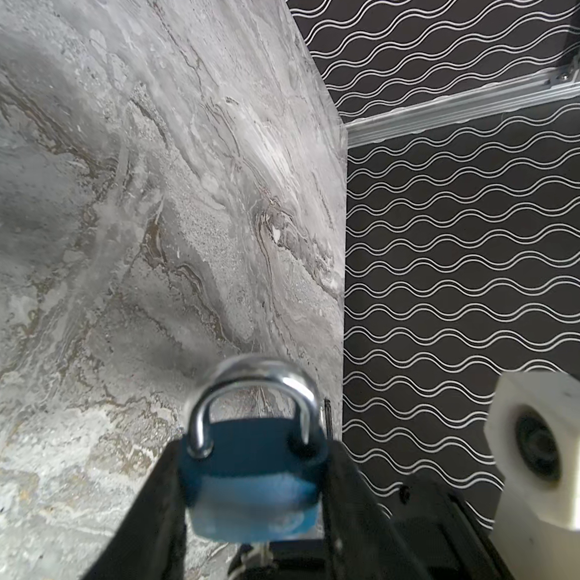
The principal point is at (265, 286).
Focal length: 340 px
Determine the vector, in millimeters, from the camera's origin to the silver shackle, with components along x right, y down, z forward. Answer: (-2, 21, 75)
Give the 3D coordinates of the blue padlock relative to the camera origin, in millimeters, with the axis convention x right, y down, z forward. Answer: (-2, 43, 81)
